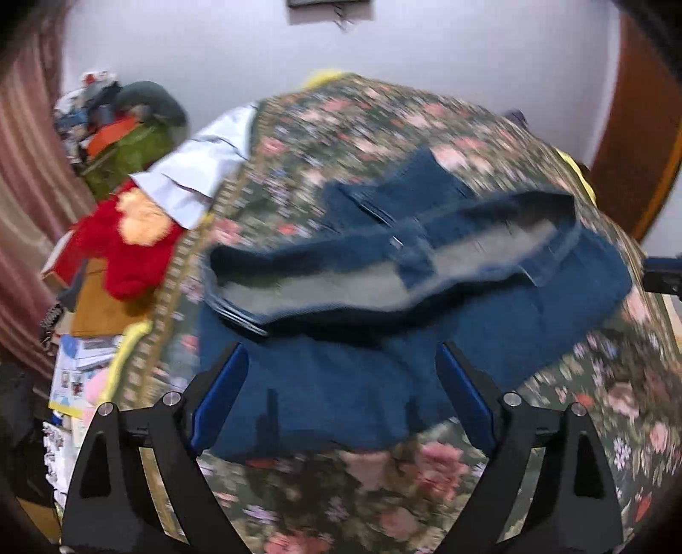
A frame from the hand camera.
Prompt: Give me the depth of the point at (163, 222). A rough figure will do.
Response: About 37cm.

Prompt: In three-dimensional space, how far apart are the point at (227, 272) and the point at (123, 324)? A rough figure will do.
Response: About 33cm.

Prompt: What's the front-to-back distance from the point at (123, 324) to the point at (293, 66), relative to the camera? A rough figure will do.
Response: About 68cm.

Prompt: distance from camera to the point at (321, 176)? A rough figure will do.
Response: About 38cm.

Prompt: What's the depth of the point at (480, 437) in this frame? A rough figure will do.
Response: About 6cm.

